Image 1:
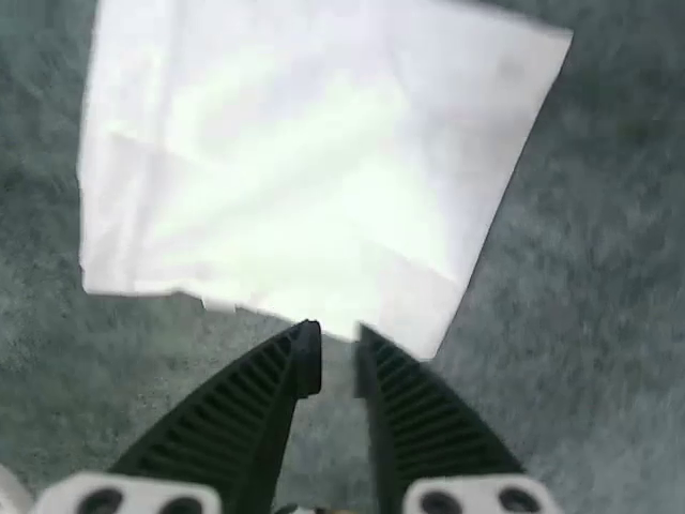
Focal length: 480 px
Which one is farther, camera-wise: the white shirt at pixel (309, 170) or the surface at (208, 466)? the white shirt at pixel (309, 170)
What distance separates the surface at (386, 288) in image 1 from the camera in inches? ~9.2 in
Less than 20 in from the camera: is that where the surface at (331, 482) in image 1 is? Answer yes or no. yes
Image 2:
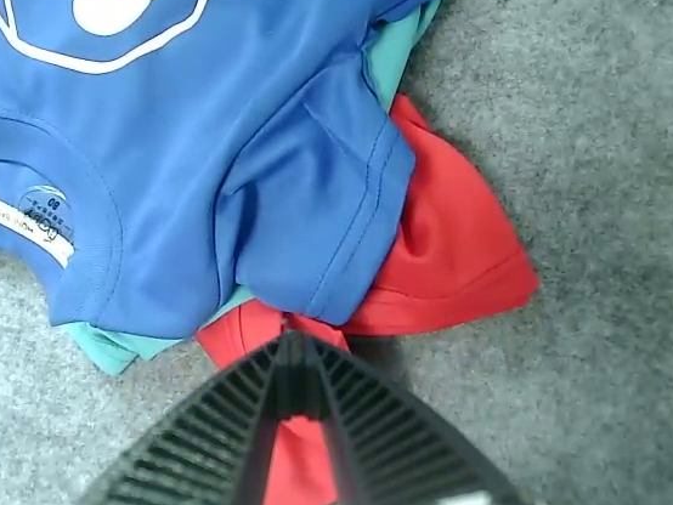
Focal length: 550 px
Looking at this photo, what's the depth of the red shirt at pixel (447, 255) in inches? ~8.5 in
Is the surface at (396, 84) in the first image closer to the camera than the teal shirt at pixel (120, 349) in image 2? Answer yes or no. yes
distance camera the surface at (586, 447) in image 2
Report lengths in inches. ~9.4 in
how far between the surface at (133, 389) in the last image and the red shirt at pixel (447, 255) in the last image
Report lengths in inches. ~6.4 in
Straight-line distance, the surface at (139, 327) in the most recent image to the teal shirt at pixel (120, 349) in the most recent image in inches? ~1.7 in
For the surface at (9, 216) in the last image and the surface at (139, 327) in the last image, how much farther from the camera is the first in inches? ~1.3 in
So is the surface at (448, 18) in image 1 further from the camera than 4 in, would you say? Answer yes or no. yes
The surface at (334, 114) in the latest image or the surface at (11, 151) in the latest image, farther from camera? the surface at (11, 151) in the latest image
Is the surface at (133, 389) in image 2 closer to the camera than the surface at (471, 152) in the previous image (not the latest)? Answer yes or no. no
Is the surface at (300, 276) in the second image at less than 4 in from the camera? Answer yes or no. no
